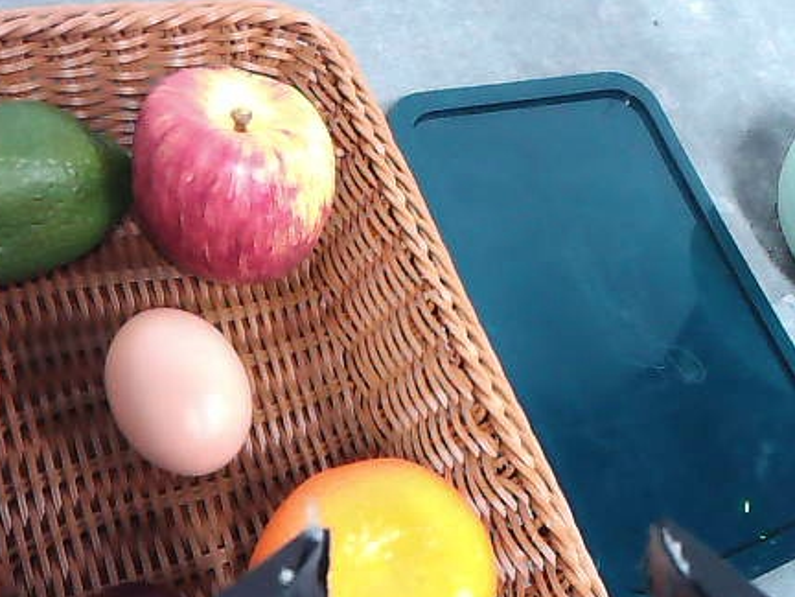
Query: If this shot were displayed mirrored, like a selfie preview, is the green fruit near (x=4, y=188) on the right or left of the red apple near (x=234, y=152)?
Result: right
Query: Which way should a wrist camera swing, right or left, to re-center its view from the tan egg near (x=175, y=378) to the green fruit near (x=4, y=188)?
Result: left
Query: From the point of view of a person staring straight into this camera, is the tan egg near (x=175, y=378) toward their right or left?
Result: right
